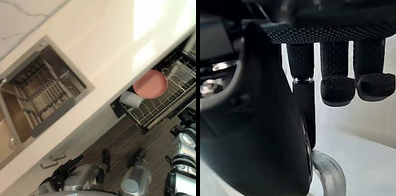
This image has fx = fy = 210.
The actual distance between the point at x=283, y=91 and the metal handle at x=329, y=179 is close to 0.08 m.
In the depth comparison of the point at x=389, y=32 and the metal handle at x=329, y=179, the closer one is the point at x=389, y=32.
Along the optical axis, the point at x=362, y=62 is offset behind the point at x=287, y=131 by 0.06 m.
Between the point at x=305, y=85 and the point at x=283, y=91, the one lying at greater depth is the point at x=305, y=85.
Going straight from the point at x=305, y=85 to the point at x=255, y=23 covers 0.08 m.
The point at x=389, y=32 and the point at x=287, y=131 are 0.06 m apart.
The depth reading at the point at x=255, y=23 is 0.06 m.
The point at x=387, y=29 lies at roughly 0.08 m from the camera.
